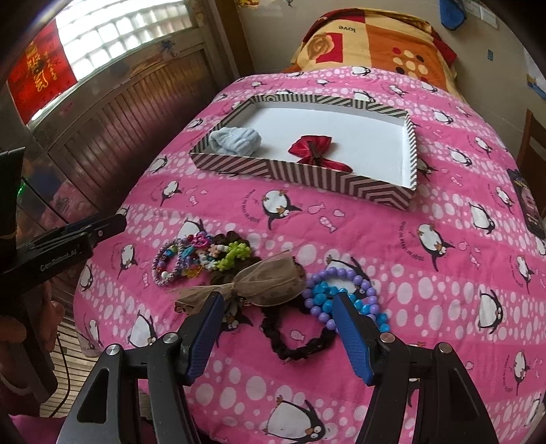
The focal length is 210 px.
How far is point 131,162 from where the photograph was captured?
44.2 cm

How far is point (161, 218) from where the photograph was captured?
0.934 ft

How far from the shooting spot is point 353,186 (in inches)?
8.73

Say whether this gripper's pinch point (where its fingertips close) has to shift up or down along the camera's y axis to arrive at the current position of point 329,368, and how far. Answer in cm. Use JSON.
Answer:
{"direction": "down", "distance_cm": 7.1}

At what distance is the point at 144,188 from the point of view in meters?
0.34

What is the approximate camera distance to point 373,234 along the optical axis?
0.687 ft

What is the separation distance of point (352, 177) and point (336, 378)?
199 mm

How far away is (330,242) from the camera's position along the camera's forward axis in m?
0.21

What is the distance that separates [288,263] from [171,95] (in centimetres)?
65.3

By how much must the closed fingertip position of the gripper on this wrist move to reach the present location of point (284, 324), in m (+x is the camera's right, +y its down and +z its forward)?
(0.008, 0.038, 0.050)

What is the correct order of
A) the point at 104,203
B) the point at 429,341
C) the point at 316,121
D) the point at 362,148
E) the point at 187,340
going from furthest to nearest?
the point at 104,203, the point at 316,121, the point at 362,148, the point at 429,341, the point at 187,340

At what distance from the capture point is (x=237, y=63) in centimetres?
62.8

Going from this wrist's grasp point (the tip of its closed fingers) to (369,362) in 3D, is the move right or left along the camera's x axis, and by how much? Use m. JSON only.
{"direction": "right", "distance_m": 0.034}

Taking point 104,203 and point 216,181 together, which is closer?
point 216,181

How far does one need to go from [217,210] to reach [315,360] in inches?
8.34

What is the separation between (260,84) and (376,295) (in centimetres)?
60.0

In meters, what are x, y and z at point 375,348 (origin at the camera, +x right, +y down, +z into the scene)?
(0.040, 0.042, 0.068)

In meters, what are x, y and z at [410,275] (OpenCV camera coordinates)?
(0.136, 0.033, 0.178)

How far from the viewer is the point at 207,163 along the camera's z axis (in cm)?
30.2

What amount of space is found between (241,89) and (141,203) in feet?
1.37

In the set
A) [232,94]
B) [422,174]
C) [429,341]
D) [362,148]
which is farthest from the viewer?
[232,94]

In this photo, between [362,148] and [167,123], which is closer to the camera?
[362,148]

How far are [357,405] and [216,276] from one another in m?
0.18

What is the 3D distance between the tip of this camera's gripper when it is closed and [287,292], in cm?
4.2

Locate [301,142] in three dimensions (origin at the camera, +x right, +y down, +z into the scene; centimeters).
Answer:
(4.0, -14.8, 28.7)

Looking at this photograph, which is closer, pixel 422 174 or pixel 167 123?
pixel 422 174

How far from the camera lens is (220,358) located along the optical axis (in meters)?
0.17
